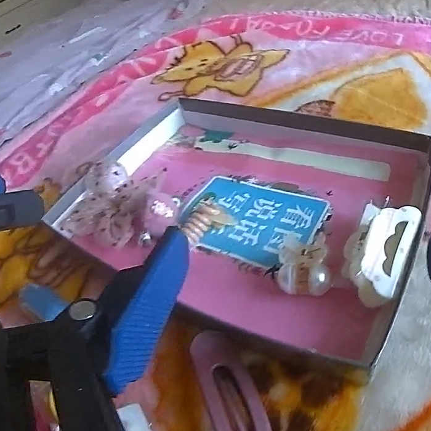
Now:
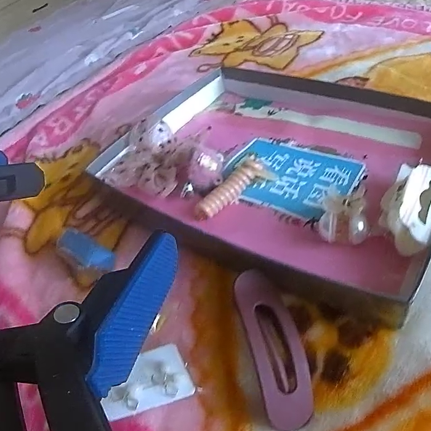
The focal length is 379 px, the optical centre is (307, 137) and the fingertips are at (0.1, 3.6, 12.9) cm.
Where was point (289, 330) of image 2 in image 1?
[249, 392]
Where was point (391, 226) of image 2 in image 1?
[353, 279]
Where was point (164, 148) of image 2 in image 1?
[120, 192]
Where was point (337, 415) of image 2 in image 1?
out of view
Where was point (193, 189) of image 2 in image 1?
[150, 237]
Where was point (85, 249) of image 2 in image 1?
[44, 304]
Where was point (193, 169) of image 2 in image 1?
[148, 217]
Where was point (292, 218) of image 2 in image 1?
[252, 266]
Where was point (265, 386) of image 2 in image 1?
out of view
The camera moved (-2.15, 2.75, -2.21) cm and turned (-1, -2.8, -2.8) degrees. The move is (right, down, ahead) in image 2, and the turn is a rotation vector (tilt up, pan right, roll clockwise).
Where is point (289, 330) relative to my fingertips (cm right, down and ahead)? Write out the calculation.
In image 1: (249, 392)
Lens distortion: too large to triangulate
Estimated depth ≈ 21.2 cm
Right of the camera ≈ -1.1 cm
Down from the camera ≈ 11.9 cm
Offset = (right, down, depth) - fingertips = (-1.1, 11.9, 21.2) - (0.1, 3.6, 12.9) = (-1.2, 8.3, 8.3) cm
Between the fingers? no
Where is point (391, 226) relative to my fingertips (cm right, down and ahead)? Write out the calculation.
In image 1: (353, 279)
Lens distortion: too large to triangulate
Estimated depth ≈ 25.8 cm
Right of the camera ≈ 5.9 cm
Down from the camera ≈ 6.3 cm
Offset = (right, down, depth) - fingertips = (5.9, 6.3, 25.8) - (0.1, 3.6, 12.9) = (5.8, 2.7, 12.9) cm
Between the fingers? no
